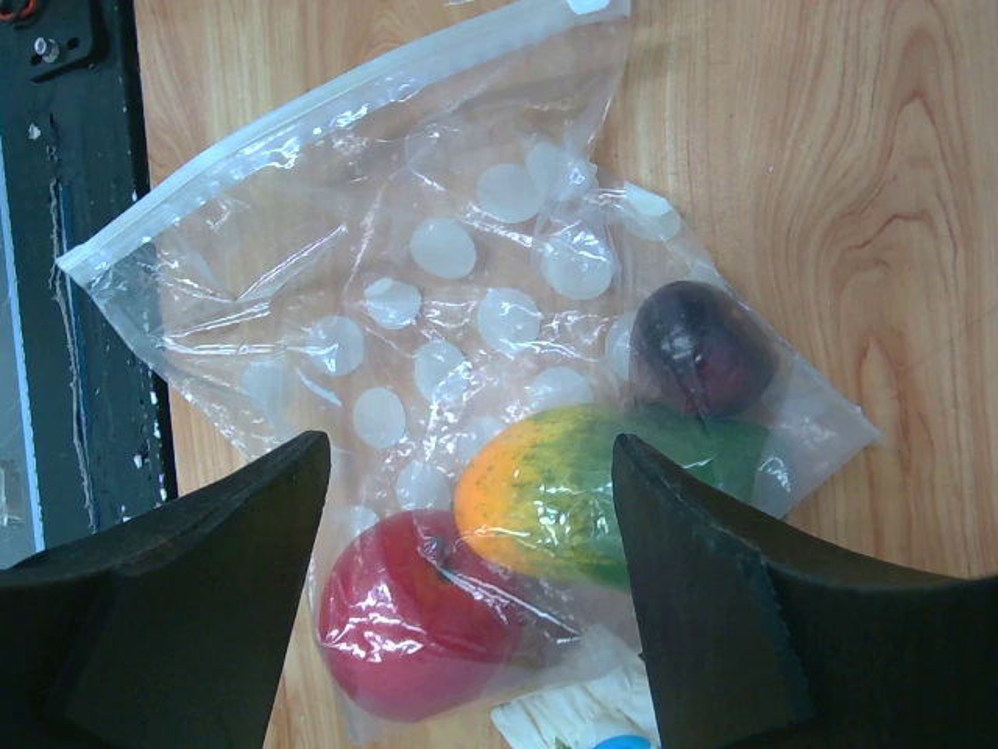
Query: Should a gripper that must stay clear of the red fruit at (421, 620) avoid moving right from the dark purple fruit at (702, 354), as seen by the camera?
Result: no
Query: Is it true that the dark purple fruit at (702, 354) is anywhere but the right half of the image?
Result: no
